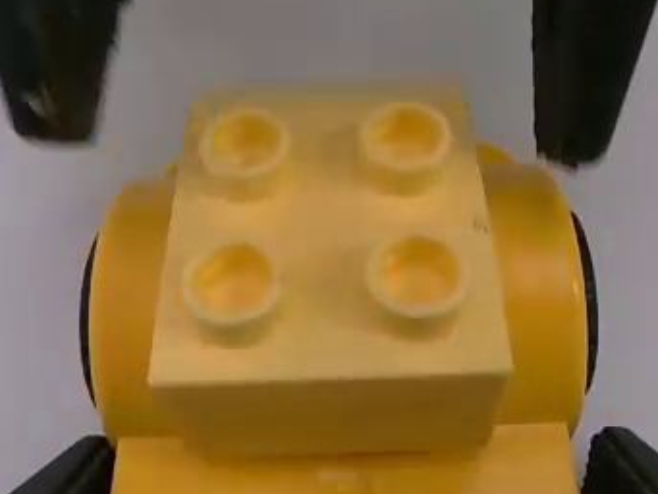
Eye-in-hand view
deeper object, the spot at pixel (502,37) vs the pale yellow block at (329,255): The spot at pixel (502,37).
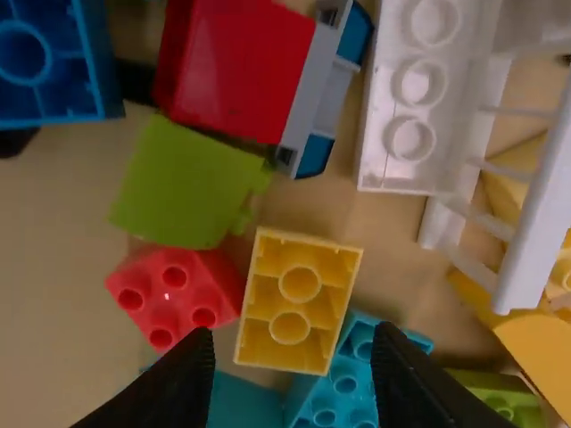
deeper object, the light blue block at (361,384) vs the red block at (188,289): The light blue block.
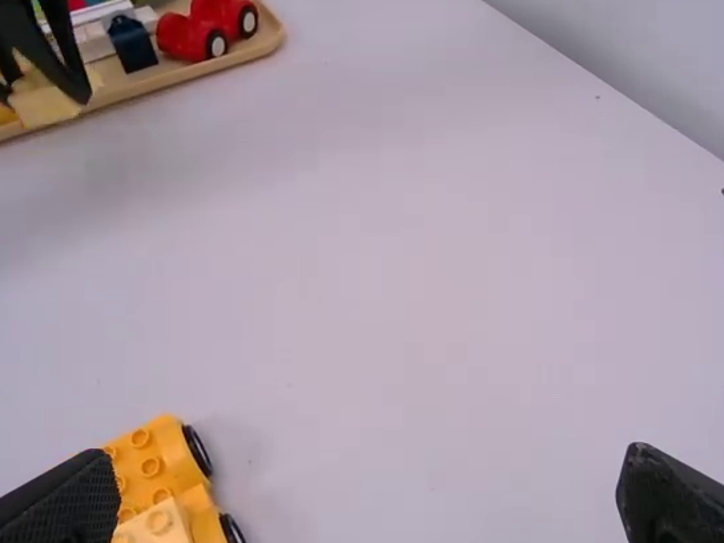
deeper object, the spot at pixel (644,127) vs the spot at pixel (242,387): The spot at pixel (644,127).
